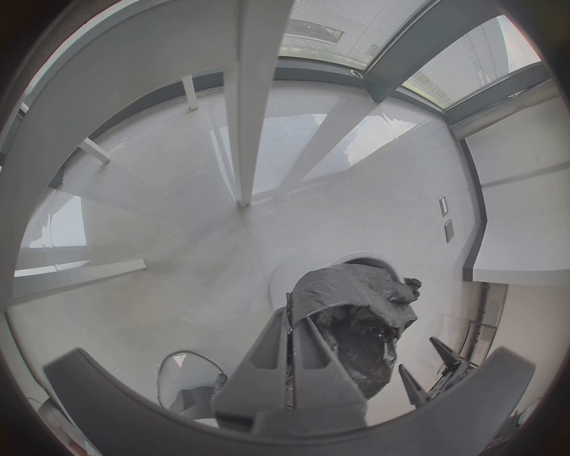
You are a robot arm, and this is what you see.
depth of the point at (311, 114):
49 cm
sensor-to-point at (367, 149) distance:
54 cm
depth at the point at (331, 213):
47 cm
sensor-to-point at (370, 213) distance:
51 cm
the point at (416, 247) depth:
59 cm
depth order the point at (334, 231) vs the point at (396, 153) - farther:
The point at (396, 153)
